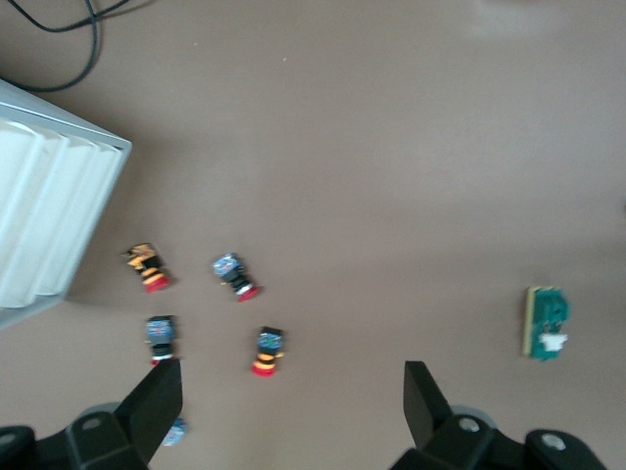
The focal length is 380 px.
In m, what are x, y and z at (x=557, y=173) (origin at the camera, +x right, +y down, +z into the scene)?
(0.405, -0.110, 0.632)

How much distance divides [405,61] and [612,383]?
680mm

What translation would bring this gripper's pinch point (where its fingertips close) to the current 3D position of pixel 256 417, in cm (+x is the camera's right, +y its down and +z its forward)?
(-9.3, 24.8, 49.3)

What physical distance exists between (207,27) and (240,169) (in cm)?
21.9

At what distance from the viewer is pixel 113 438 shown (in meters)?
0.097

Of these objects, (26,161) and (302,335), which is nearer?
(26,161)

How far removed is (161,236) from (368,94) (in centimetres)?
40.1

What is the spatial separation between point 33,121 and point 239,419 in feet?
1.757

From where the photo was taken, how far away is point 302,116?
1.962ft

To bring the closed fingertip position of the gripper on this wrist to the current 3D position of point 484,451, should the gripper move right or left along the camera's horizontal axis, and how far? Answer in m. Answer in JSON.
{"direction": "right", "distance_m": 0.053}

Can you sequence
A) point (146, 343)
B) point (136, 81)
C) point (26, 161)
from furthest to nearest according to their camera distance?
point (146, 343), point (136, 81), point (26, 161)

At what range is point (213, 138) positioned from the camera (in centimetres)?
59.5

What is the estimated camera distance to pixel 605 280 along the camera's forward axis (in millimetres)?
661

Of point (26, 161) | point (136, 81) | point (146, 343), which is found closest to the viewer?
point (26, 161)

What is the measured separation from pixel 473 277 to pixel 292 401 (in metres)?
0.379

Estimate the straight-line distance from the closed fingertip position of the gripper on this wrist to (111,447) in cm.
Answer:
8.4

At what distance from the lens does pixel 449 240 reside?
636mm

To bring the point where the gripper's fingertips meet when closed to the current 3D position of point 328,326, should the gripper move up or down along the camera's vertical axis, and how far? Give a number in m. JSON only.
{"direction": "down", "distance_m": 0.086}

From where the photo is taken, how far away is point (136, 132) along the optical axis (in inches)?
23.18

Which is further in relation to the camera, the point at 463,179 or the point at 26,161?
the point at 463,179

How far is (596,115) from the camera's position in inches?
24.50

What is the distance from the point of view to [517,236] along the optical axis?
0.642 meters

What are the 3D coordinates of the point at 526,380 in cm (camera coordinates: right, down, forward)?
(37.8, 25.3, 67.5)

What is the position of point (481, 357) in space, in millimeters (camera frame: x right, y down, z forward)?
(292, 209, 665)

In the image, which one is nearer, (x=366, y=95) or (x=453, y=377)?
(x=366, y=95)

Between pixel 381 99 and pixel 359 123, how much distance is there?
0.172ft

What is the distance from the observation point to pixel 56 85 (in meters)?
0.575
